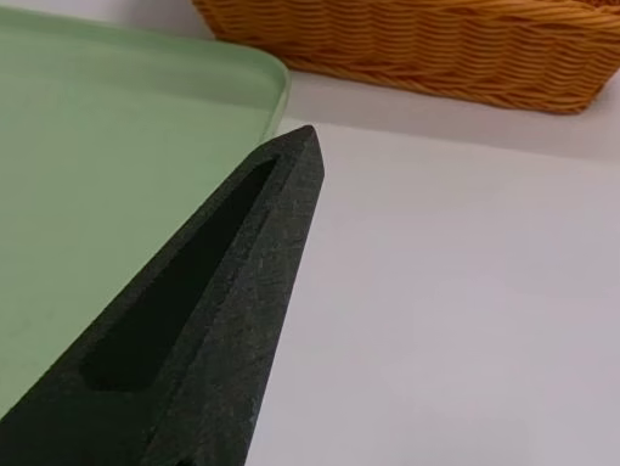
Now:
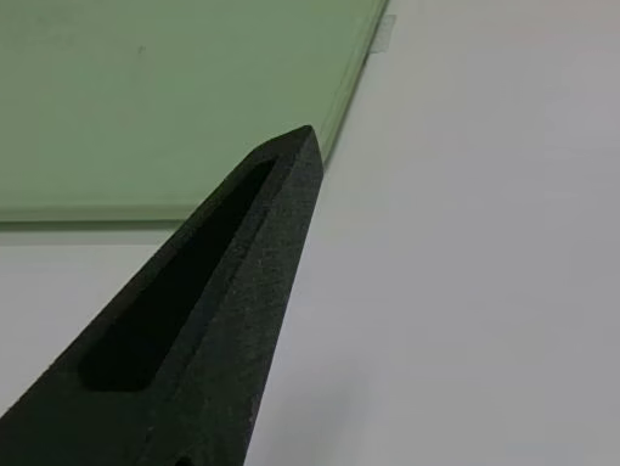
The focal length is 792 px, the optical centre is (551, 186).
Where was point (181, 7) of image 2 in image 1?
[17, 173]
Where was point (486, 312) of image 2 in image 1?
out of view
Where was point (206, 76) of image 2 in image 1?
[36, 276]
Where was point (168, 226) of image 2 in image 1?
out of view
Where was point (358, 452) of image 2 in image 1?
out of view
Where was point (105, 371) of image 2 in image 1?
on the gripper
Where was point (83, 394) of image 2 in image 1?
on the gripper
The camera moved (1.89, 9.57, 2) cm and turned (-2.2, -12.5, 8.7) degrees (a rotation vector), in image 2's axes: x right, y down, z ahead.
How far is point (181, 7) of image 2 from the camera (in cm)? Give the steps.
In image 1: (17, 173)
Lens distortion: too large to triangulate
Depth by eye ~ 37.7 cm
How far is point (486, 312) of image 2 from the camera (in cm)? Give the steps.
In image 1: out of view, so can't triangulate
Depth by eye ~ 23.4 cm
